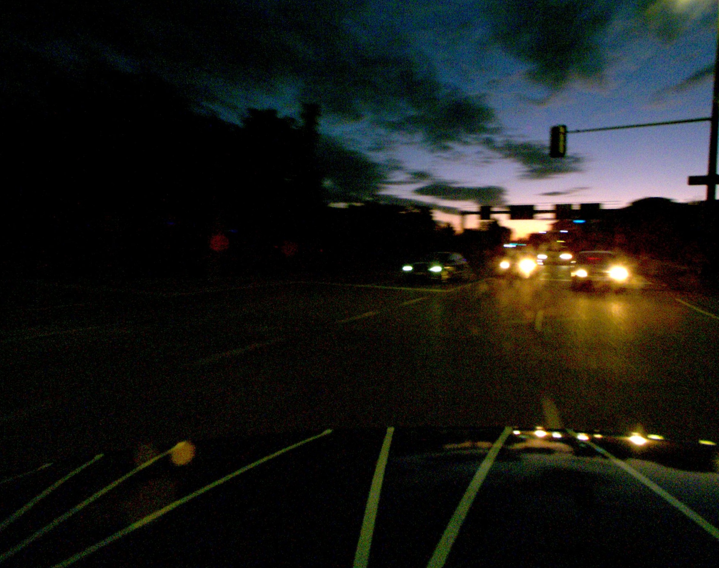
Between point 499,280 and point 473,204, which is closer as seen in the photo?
point 499,280

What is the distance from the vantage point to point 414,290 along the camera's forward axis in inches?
552

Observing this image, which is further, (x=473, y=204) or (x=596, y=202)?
(x=473, y=204)

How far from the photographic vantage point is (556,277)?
19587 millimetres

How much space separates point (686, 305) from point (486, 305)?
19.2 ft

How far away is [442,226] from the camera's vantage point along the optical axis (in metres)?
47.6

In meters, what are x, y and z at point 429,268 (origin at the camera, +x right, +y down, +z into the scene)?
(3.23, -0.66, 15.10)

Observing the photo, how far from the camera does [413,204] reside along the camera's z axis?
47.2 metres

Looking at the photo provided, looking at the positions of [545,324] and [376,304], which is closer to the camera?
[545,324]

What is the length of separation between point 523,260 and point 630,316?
10790 millimetres

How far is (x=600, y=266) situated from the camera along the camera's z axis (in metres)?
12.2

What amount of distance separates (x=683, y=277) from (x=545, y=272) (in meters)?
8.20

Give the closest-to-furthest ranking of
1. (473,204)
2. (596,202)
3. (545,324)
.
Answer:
1. (545,324)
2. (596,202)
3. (473,204)

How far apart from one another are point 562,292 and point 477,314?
250 inches

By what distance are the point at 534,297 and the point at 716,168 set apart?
25.9 feet

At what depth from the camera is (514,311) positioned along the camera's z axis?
9.19 m

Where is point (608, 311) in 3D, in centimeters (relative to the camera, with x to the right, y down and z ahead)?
(684, 75, 895)

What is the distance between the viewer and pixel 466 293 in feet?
42.8

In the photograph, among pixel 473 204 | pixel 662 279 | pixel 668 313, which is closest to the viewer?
pixel 668 313

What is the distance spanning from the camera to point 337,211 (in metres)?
36.6

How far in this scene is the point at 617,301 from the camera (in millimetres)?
10414

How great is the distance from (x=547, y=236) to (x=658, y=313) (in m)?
32.7

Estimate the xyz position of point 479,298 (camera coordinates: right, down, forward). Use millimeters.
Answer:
(4143, 496, 11512)
